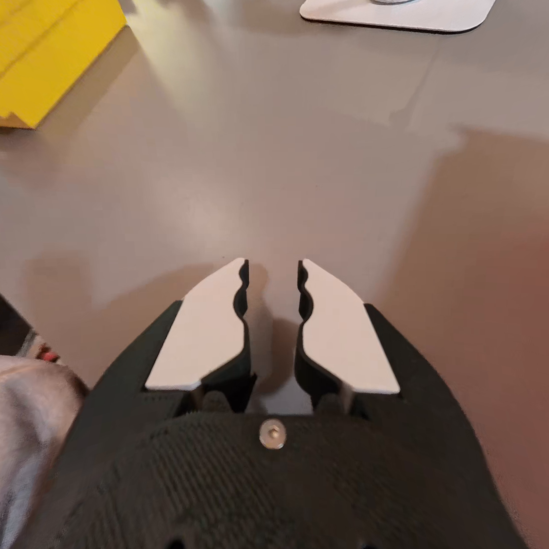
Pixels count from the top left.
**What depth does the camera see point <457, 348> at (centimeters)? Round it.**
14 cm.

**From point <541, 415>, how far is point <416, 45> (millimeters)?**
360 mm.

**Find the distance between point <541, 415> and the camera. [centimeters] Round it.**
12 cm.

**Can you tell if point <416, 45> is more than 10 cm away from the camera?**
Yep.

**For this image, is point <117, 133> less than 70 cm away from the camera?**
Yep.

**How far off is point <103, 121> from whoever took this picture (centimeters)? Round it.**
30 cm.

